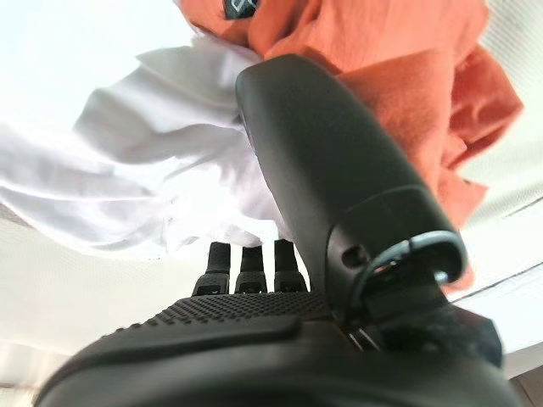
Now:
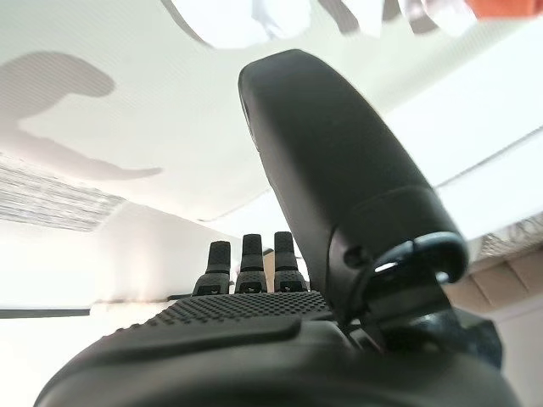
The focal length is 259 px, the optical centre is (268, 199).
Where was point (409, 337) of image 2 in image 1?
on the gripper
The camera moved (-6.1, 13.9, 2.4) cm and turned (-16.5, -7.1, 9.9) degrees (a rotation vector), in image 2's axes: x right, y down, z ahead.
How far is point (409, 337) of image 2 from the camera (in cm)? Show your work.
In image 1: it moves with the camera, so can't triangulate
Depth ≈ 4.8 cm
